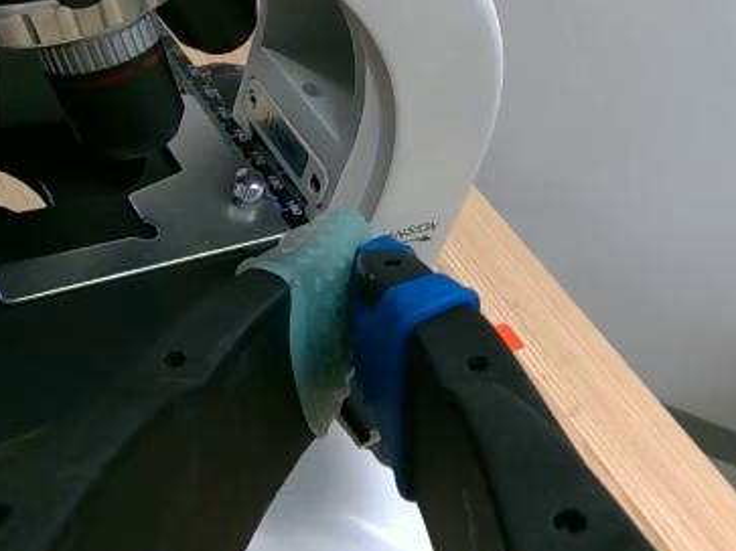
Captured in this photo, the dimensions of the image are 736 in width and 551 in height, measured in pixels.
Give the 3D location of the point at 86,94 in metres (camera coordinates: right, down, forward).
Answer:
(-0.053, -0.035, 0.153)

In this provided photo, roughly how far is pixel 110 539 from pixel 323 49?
0.191m

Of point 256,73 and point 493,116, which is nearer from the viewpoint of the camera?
point 493,116

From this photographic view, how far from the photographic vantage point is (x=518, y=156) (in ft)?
3.653

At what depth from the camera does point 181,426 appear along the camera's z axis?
84mm

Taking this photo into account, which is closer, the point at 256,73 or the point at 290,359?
the point at 290,359

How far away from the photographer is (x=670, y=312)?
130.1cm

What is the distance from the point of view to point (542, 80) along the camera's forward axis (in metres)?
1.030

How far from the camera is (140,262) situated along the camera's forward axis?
185 mm

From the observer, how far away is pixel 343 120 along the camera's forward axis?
8.92 inches

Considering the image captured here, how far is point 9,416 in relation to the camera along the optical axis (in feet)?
0.495

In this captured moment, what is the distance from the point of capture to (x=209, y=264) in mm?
192

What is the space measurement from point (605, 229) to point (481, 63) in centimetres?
105.0

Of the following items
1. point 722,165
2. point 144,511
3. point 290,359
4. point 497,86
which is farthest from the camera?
point 722,165

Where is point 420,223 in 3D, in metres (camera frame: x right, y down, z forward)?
(0.017, -0.017, 0.253)

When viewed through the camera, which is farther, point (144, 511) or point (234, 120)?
point (234, 120)

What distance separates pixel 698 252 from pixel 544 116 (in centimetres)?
36.2

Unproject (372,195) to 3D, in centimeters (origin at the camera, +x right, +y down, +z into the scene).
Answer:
(0.1, -2.3, 23.2)

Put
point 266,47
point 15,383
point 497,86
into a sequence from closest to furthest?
1. point 15,383
2. point 497,86
3. point 266,47

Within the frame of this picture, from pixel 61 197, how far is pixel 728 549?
1.293ft

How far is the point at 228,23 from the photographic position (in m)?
0.185

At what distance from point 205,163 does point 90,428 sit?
0.143 meters
